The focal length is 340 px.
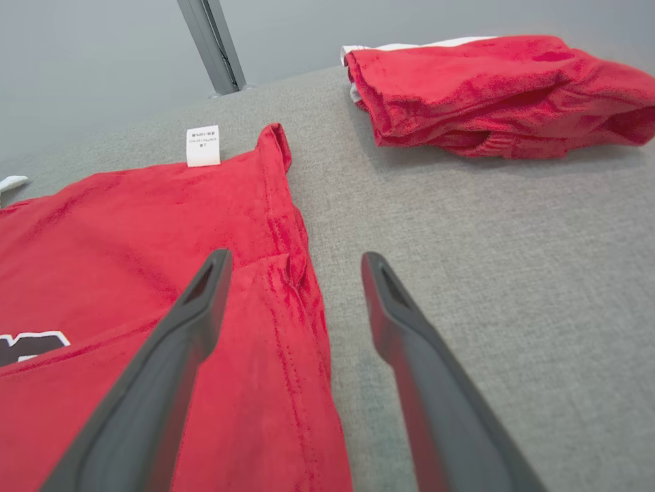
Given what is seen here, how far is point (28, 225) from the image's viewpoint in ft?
0.754

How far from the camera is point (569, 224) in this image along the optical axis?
7.07 inches

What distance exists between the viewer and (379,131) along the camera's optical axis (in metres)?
0.202

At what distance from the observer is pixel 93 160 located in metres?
0.305

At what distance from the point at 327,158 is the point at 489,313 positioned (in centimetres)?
14.5

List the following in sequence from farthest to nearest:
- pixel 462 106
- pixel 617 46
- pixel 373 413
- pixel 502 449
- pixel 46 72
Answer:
pixel 46 72 → pixel 617 46 → pixel 462 106 → pixel 373 413 → pixel 502 449

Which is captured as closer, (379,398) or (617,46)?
(379,398)

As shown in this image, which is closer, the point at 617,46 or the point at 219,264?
the point at 219,264

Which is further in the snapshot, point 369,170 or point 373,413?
point 369,170

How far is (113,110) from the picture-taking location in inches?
24.50

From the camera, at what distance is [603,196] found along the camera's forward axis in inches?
7.39

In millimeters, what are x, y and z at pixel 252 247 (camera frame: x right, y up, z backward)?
(-43, 0, -190)

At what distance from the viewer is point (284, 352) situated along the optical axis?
0.472 feet

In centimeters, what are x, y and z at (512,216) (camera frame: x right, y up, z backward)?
(9.9, 1.6, -18.8)

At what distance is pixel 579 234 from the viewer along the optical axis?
175mm

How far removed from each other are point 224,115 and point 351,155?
15.7 centimetres

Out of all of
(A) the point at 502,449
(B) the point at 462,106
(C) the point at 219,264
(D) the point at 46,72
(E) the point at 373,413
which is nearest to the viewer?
(A) the point at 502,449

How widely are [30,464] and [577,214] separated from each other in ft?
0.953

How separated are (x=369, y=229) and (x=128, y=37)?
0.610 meters

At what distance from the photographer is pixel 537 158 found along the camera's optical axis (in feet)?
0.675

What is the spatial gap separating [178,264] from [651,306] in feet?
0.771

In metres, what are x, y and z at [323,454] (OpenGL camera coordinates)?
(-0.002, -0.076, -0.122)

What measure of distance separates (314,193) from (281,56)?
0.494 metres
